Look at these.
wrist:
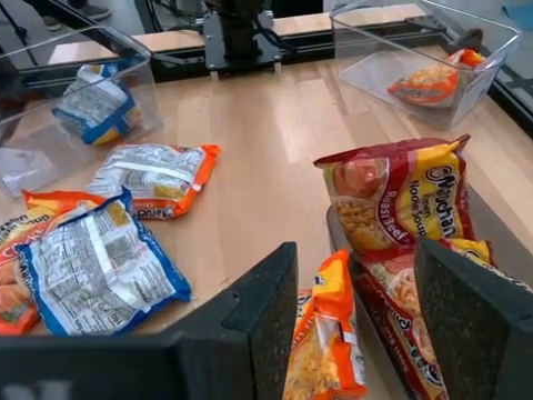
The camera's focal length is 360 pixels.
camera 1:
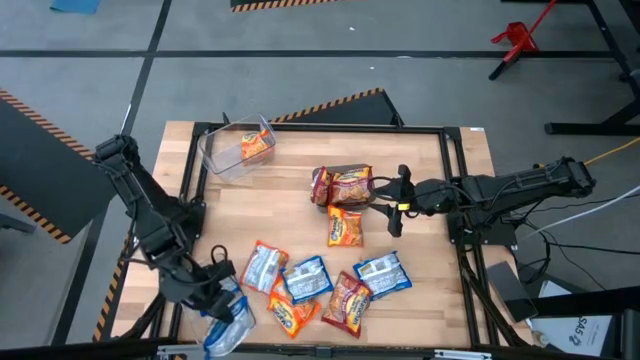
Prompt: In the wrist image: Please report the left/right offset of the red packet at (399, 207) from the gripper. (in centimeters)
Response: right by 5.4 cm

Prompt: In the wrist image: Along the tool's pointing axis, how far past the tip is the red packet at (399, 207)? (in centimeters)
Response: 18.2 cm

